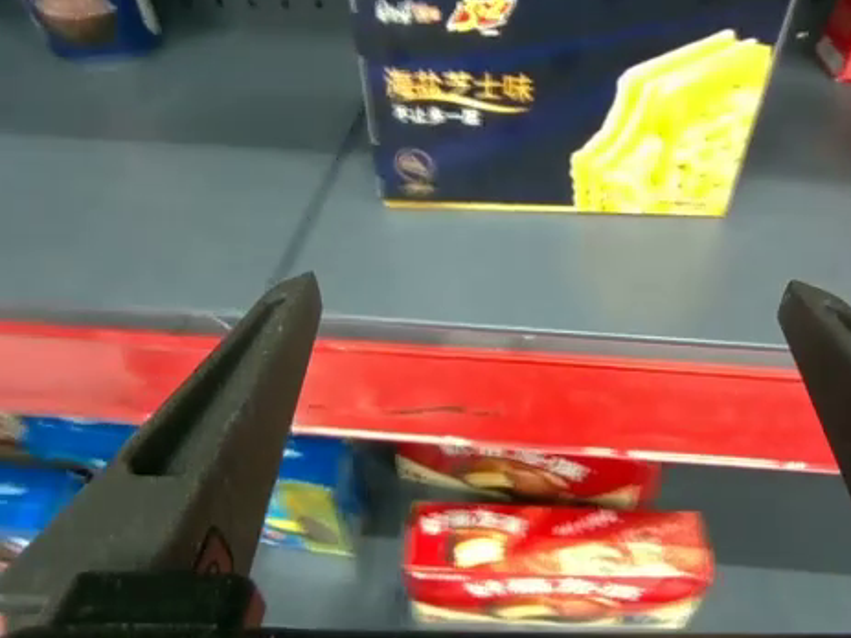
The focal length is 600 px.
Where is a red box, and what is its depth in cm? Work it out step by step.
Pixel: (508, 563)
Opposite edges: (405, 560), (711, 571)
Size in pixels = √((711 − 405)² + (571 − 560)²) = 306 px
True size ≈ 26.2 cm
Distance from the camera = focal length × true size ÷ size in pixels = 600 × 26.2 ÷ 306 = 51.4 cm
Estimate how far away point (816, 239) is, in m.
0.29
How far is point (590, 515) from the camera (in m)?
0.54
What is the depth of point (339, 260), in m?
0.27
